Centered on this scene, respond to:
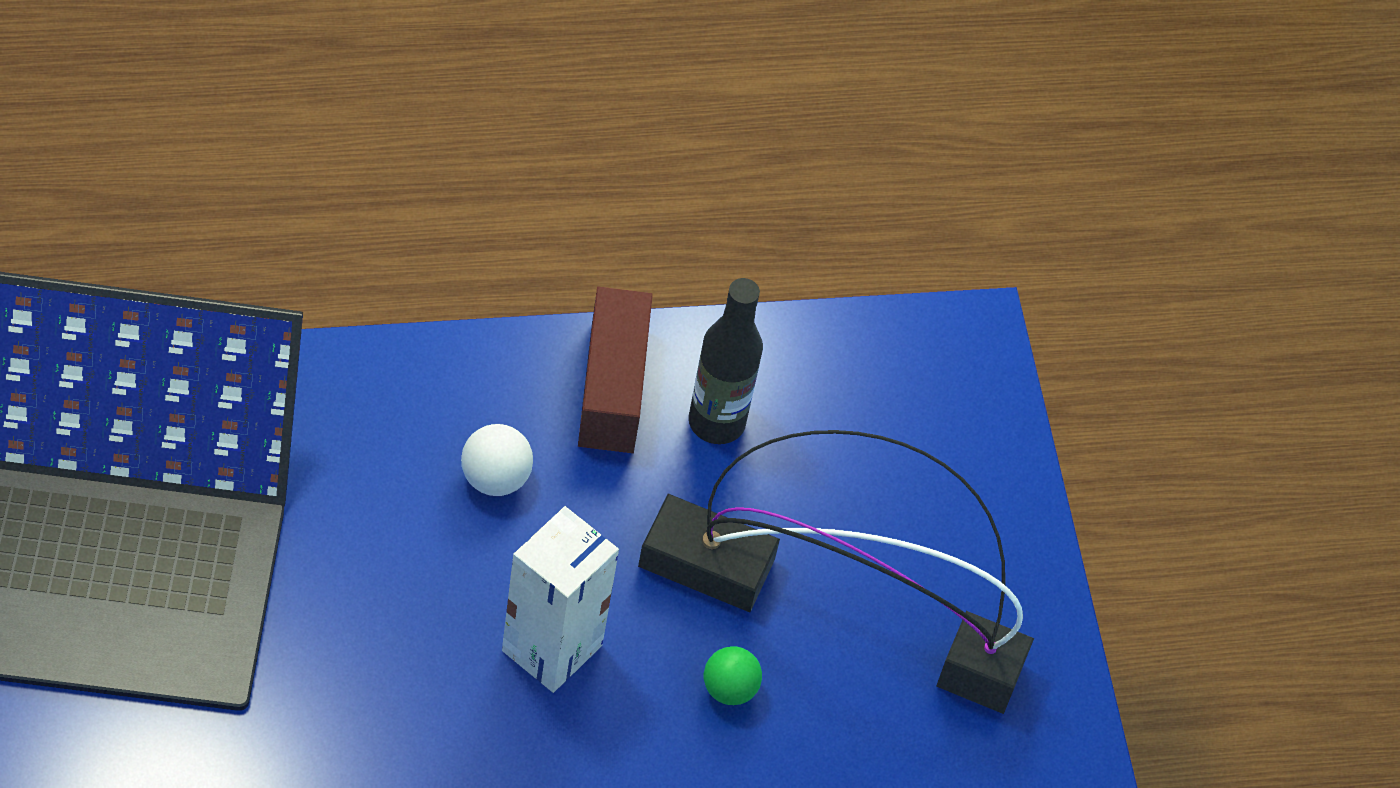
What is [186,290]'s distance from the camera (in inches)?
164.25

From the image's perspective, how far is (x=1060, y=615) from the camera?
10.581 feet

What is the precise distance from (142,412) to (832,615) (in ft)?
2.321

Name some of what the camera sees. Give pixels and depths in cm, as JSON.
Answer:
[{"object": "bottle", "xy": [728, 368], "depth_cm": 317.8}, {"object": "ball", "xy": [732, 675], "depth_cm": 308.6}]

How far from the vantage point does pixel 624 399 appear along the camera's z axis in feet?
10.582

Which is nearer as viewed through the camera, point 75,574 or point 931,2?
point 75,574

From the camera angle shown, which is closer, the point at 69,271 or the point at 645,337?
the point at 645,337

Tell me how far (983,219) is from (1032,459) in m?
1.098

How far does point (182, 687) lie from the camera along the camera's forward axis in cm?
306.1

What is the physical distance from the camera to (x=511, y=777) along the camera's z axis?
120.47 inches

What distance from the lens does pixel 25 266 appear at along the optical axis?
13.665 feet

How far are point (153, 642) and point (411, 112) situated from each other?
1436 mm

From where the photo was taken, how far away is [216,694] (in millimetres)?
3061

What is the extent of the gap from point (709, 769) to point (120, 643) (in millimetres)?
577

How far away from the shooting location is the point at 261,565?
10.311 ft

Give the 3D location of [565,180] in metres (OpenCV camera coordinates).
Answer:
(-0.181, -0.288, 4.337)

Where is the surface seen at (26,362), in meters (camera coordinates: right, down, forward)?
(-0.653, -0.031, 3.120)

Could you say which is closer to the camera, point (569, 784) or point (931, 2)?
point (569, 784)
